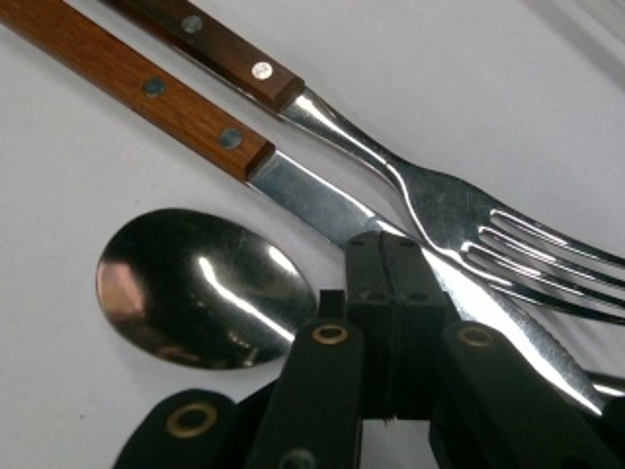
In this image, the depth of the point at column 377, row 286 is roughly 0.077 meters.
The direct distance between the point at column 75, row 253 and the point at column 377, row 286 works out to 0.082 meters.
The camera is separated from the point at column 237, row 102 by 0.128 meters.
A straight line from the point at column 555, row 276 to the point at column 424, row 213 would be 0.038 meters long.
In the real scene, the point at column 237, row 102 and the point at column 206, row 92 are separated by 0.010 meters, point to point.
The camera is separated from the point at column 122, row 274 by 0.109 meters.
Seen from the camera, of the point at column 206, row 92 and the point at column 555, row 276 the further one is the point at column 206, row 92.
